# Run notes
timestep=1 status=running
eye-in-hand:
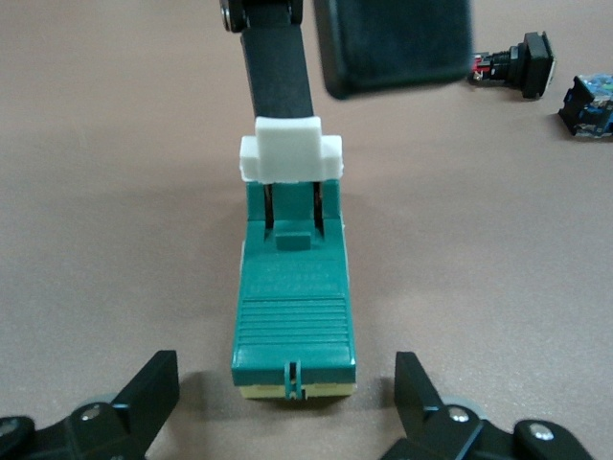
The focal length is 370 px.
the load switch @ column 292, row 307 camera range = 13.9 centimetres
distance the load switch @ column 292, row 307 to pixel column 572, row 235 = 16.4 centimetres
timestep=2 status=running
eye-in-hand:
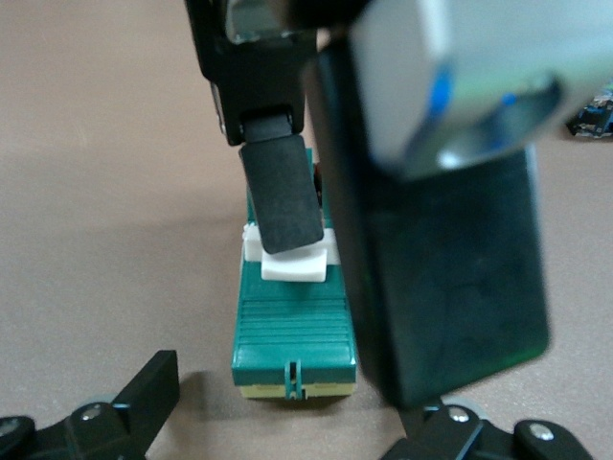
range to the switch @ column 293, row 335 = 13.2 centimetres
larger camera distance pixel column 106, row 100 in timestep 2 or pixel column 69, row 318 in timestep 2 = pixel column 106, row 100 in timestep 2
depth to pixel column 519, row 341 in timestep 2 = 7.4 centimetres
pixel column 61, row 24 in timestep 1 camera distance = 43.1 centimetres
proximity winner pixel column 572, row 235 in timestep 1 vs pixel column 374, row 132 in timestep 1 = pixel column 572, row 235 in timestep 1
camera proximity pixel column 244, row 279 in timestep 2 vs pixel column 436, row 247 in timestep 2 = pixel column 436, row 247 in timestep 2
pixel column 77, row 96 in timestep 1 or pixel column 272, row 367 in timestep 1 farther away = pixel column 77, row 96 in timestep 1
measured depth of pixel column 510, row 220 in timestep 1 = 20.9 centimetres
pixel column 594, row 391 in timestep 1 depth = 14.6 centimetres
